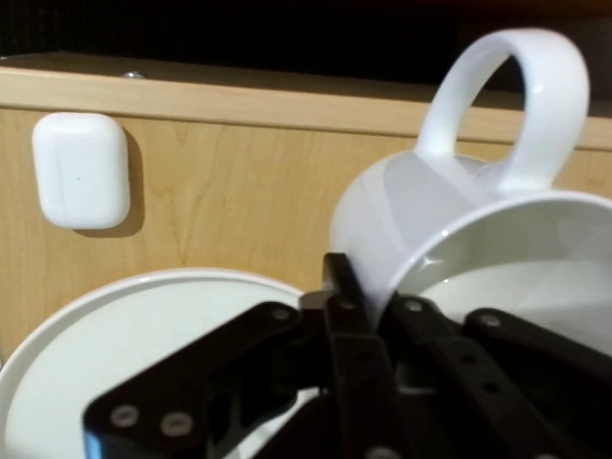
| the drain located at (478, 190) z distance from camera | drain not visible |
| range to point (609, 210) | 14.4 centimeters |
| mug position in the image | (386, 213) |
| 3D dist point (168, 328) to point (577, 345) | 22.2 centimeters |
